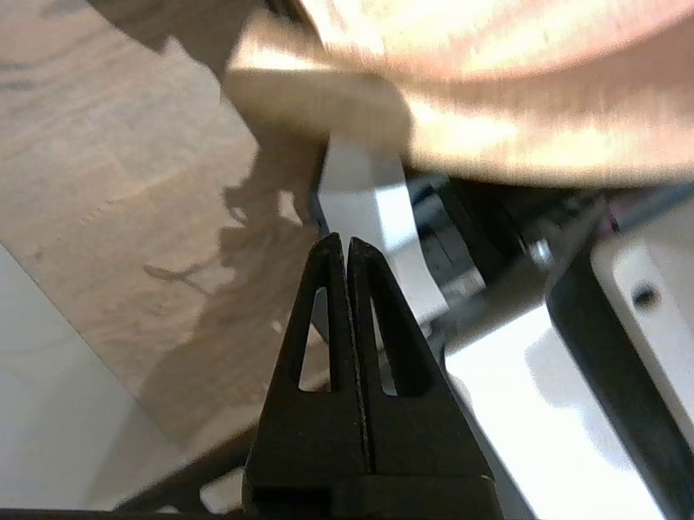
in the picture how much farther away point (136, 315) is than point (84, 109)
(Unit: millimeters) Answer in a sentence.
Point (136, 315) is farther from the camera than point (84, 109) by 135 mm.
Compute the depth of point (586, 349) in camera coordinates. (Unit: millimeters) Answer in a sentence.
The range from the camera to point (586, 349) is 227 mm.
Which is nearer to us in this shot, point (32, 118) or point (682, 210)? Answer in a sentence.
Comparing point (32, 118) and point (682, 210), the smaller distance from the camera belongs to point (682, 210).
How far into the scene is point (180, 32), counting from the camera? (Unit: millimeters) Answer in a sentence.
Measured from the camera, point (180, 32) is 625 mm away.
Depth reading at point (54, 261)? (Unit: millimeters) Answer in a sentence.
Point (54, 261) is at a depth of 727 mm.
